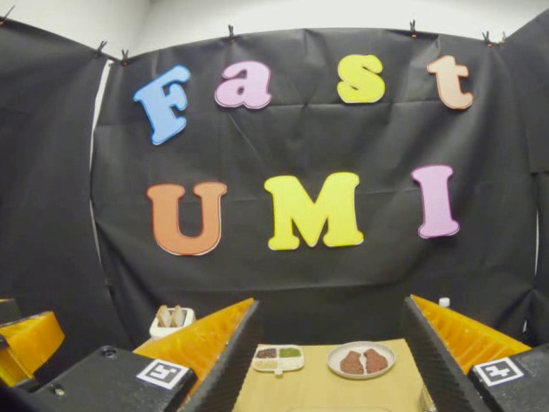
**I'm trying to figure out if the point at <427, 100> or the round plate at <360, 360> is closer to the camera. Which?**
Closer: the round plate at <360, 360>

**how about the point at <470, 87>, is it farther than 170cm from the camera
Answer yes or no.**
No

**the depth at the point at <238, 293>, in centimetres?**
I'd say 100.7cm.

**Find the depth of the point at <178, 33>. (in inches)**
51.7in.

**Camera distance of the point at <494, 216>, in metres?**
Approximately 0.840m.

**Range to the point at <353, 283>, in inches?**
37.4in or so.

